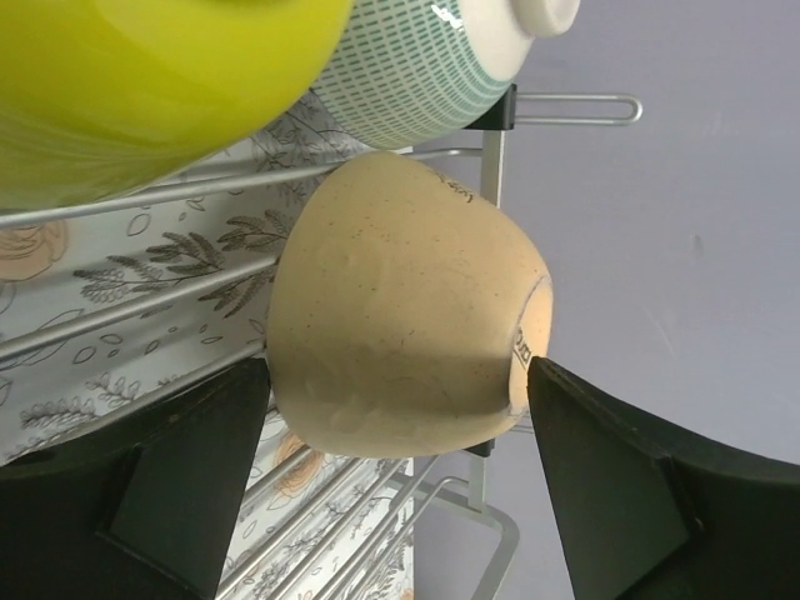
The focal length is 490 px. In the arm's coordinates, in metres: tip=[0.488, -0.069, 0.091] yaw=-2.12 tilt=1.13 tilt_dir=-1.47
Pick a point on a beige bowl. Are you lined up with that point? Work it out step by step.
Beige bowl: pixel (409, 319)
Spot straight below the gripper: (395, 368)
Offset right in the image ≈ -0.008 m, after correcting for the viewing angle (in raw pixels, the point is right of the landing spot)
Offset up in the image ≈ 0.019 m
Image right, in the arm's axes = (cos(yaw), sin(yaw)) = (cos(-2.12), sin(-2.12)) = (-0.522, -0.853)
Image up, in the arm's axes = (-sin(yaw), cos(yaw)) = (0.853, -0.522)
Move = offset right × image right + offset up × image up = -0.008 × (-0.522, -0.853) + 0.019 × (0.853, -0.522) = (0.020, -0.003) m
Goal = tip + move = (0.488, -0.069) + (0.020, -0.003) = (0.508, -0.072) m
Length of the move = √(0.020² + (-0.003)²) = 0.02022 m
Lined up (within 0.02 m)? 0.02022 ≥ 0.02, so no
